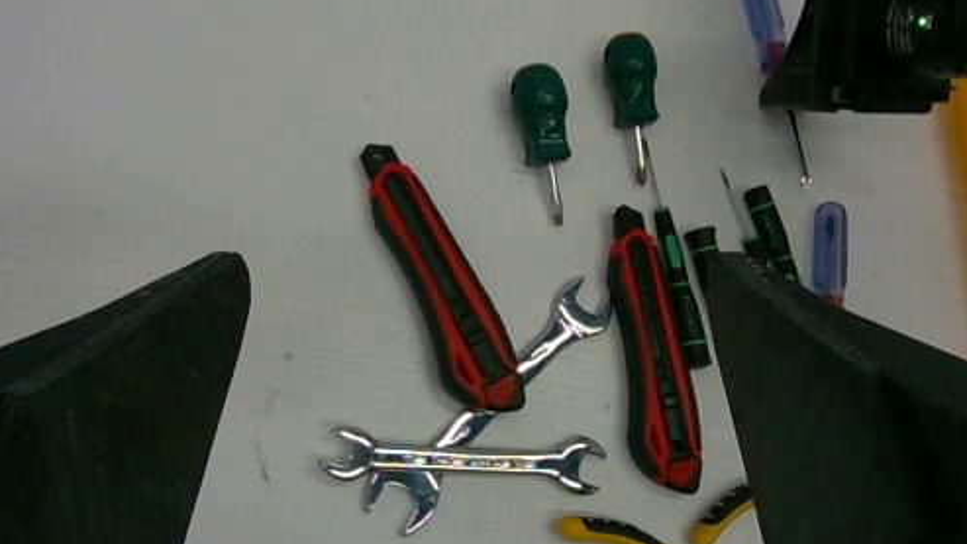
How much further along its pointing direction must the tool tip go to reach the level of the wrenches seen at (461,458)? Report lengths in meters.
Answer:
The approach depth from the fingertips to the wrenches seen at (461,458) is about 0.05 meters.
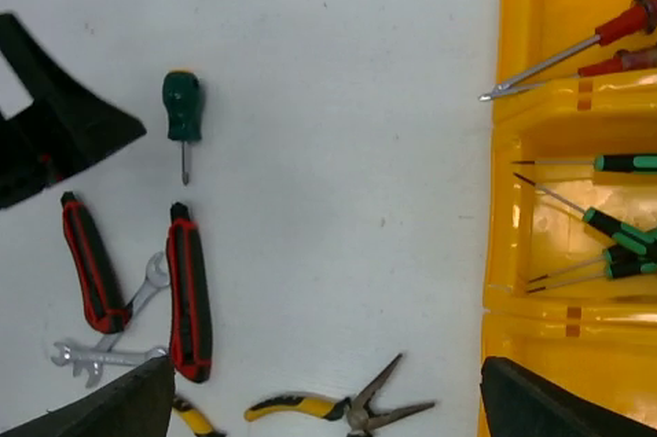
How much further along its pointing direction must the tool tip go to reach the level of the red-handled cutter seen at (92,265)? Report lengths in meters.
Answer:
The approach depth from the fingertips to the red-handled cutter seen at (92,265) is about 0.28 meters.
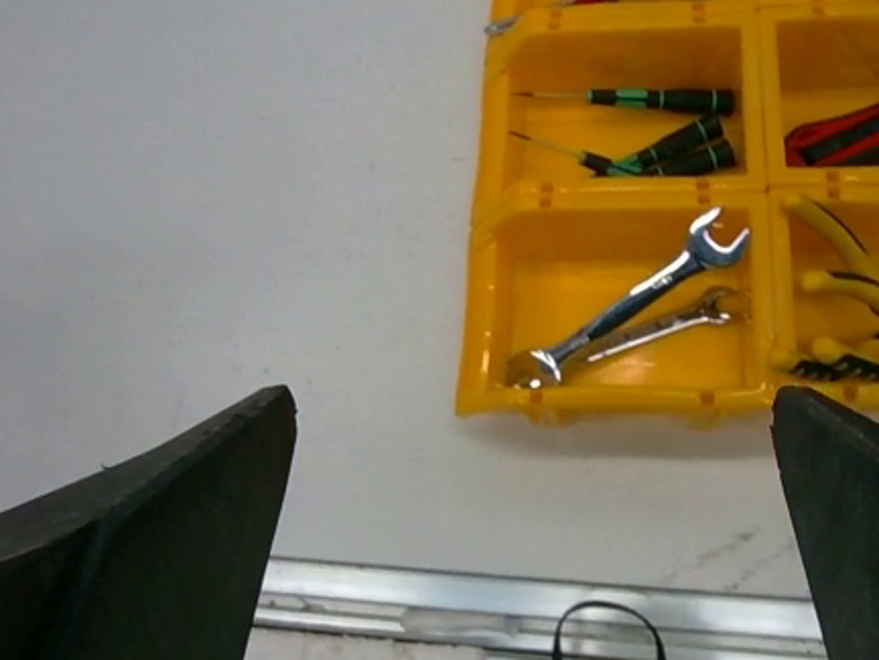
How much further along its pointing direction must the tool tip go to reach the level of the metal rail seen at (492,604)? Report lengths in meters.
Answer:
The approach depth from the fingertips to the metal rail seen at (492,604) is about 0.09 meters.
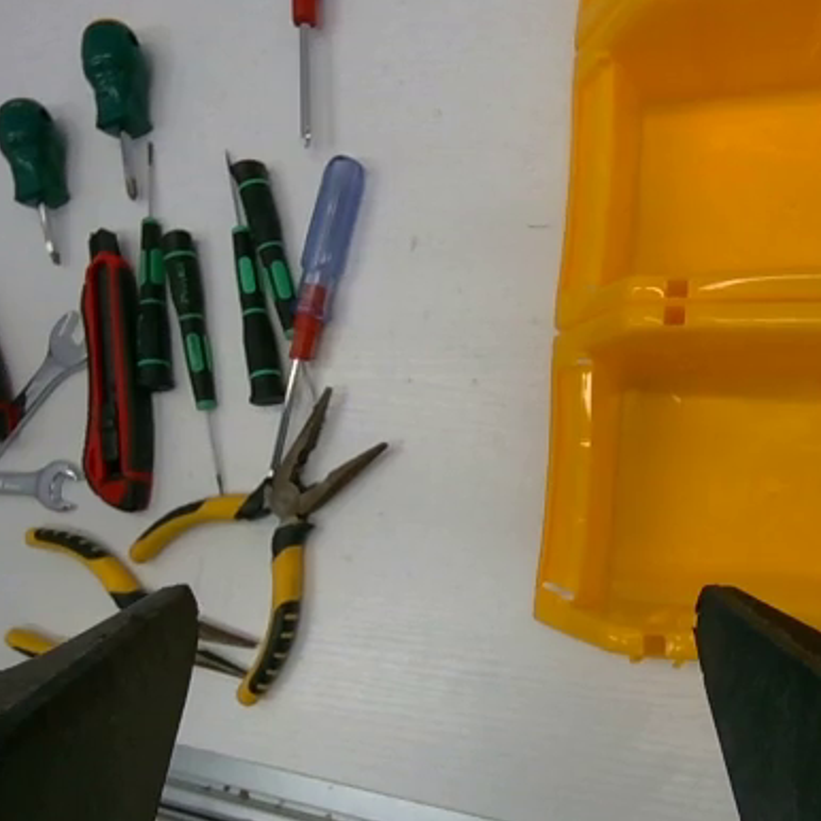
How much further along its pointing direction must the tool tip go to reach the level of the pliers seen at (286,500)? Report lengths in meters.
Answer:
The approach depth from the fingertips to the pliers seen at (286,500) is about 0.19 meters.
